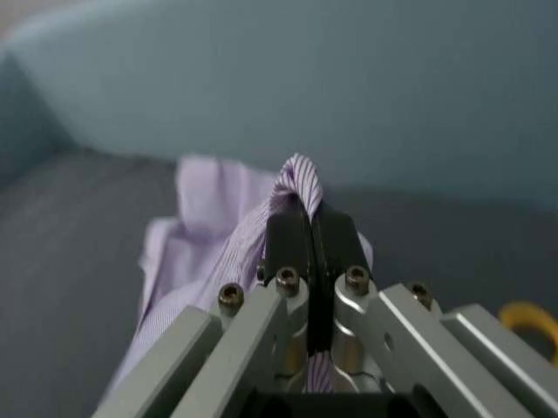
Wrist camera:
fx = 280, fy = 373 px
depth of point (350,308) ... 8.8cm.
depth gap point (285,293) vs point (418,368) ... 2.5cm.
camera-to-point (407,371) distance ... 6.9cm.
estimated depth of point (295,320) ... 8.8cm.
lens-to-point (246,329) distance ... 7.1cm.
